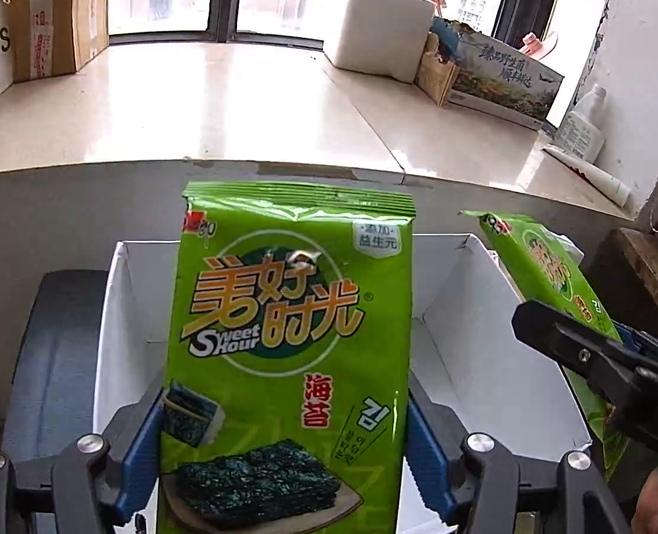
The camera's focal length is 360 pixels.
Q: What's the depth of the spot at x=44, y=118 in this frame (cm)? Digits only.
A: 29.7
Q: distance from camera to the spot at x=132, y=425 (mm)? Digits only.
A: 77
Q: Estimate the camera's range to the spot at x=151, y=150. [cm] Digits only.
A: 27.7
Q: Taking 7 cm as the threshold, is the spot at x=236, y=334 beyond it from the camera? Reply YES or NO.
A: YES
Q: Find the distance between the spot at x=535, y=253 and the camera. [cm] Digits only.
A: 15.1
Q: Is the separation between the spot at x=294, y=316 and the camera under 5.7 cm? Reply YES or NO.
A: NO
